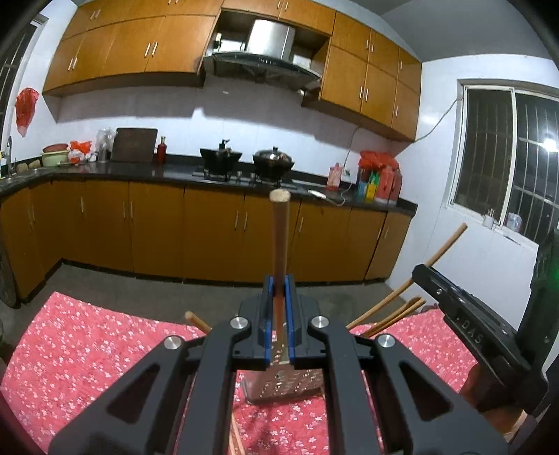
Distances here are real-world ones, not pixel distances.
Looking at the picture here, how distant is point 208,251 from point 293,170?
104.6 cm

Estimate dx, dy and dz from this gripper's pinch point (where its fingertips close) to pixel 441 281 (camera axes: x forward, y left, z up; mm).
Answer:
(22, -151, -15)

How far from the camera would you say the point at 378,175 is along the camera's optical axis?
72.86 inches

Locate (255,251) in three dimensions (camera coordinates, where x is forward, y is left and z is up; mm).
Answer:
(1466, 160, -157)

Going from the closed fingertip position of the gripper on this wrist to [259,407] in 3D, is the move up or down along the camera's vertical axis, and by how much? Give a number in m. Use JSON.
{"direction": "down", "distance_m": 0.250}

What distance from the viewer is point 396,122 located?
1591 mm

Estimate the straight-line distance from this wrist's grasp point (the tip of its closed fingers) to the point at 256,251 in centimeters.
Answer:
135.2

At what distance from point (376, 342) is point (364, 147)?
2.29 m

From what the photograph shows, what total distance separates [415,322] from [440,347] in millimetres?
128

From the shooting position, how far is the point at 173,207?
1.21 m

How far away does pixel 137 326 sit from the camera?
332 millimetres

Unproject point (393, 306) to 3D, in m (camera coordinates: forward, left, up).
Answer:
(1.606, -1.003, -0.685)

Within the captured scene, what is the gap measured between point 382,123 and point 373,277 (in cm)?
142.4

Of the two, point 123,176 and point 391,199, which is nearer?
point 123,176

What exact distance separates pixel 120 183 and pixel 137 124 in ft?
2.39

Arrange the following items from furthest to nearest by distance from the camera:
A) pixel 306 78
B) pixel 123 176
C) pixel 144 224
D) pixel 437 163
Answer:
pixel 437 163 > pixel 306 78 > pixel 144 224 > pixel 123 176

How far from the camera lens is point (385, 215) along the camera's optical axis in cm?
165.2

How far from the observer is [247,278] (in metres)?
1.54

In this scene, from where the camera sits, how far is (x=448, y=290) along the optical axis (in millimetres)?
146

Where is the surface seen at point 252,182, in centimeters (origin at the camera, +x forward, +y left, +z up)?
(138.7, 17.6, 30.5)

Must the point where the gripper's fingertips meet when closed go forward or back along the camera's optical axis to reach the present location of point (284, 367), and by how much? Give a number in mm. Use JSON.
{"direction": "forward", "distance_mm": 86}

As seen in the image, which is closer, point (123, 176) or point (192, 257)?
point (123, 176)

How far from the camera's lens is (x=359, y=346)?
6.8cm

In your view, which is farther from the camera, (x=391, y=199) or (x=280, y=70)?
(x=391, y=199)

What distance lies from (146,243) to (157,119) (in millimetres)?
1036

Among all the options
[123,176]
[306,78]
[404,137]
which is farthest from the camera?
[404,137]

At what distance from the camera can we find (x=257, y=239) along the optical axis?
4.709 feet
